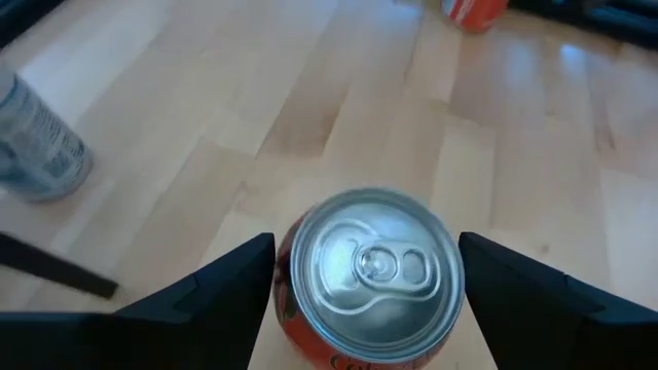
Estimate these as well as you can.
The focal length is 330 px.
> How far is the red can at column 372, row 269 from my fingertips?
1.5 centimeters
